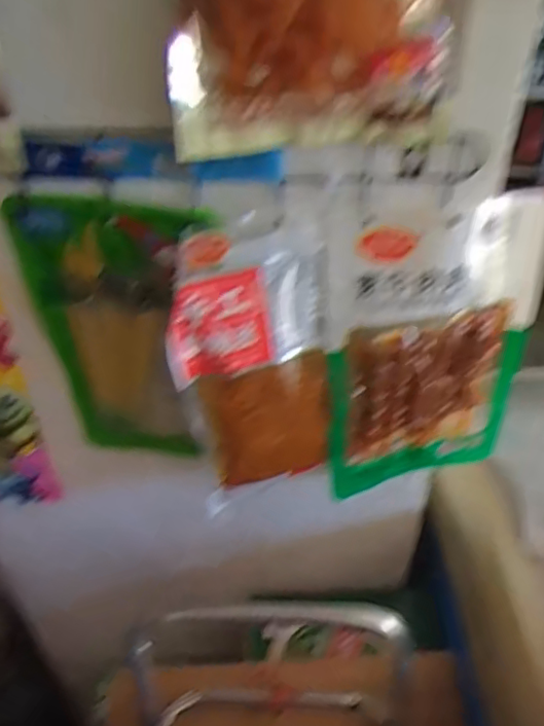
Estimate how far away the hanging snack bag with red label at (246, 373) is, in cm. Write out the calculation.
Endpoints: (237, 224), (253, 484)
True span ≈ 19.6 cm
Span in the image = √((253 − 237)² + (484 − 224)²) = 260 px
Focal length ≈ 630 px
Distance from the camera = focal length × true span / span in the image = 630 × 19.6 / 260 = 47.5 cm
